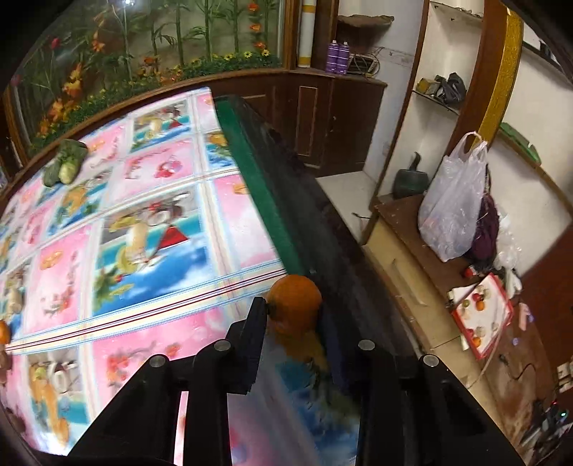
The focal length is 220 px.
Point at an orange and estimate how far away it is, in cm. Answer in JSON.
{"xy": [295, 300], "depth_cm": 11.4}
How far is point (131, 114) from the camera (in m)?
0.321
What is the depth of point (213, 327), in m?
0.133
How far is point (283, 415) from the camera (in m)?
0.098
